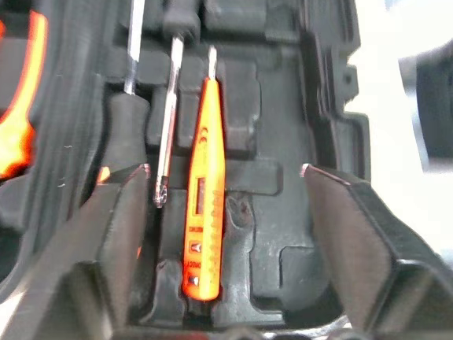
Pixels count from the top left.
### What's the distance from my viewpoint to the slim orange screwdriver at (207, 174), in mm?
Approx. 147 mm.

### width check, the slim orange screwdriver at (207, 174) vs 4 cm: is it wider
No.

